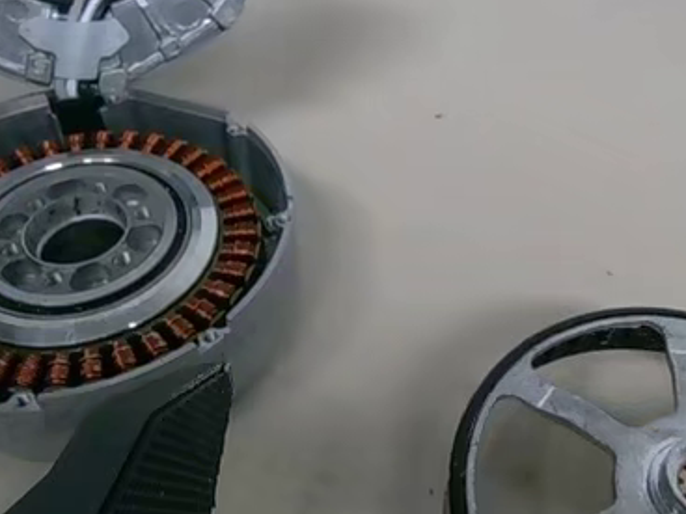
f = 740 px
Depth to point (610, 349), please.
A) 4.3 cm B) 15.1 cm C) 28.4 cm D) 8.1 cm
B)
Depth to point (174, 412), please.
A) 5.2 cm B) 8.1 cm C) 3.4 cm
B)
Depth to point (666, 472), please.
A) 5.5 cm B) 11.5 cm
B)
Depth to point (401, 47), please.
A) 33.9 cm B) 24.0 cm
B)
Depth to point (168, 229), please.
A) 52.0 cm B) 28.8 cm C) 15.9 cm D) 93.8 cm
C)
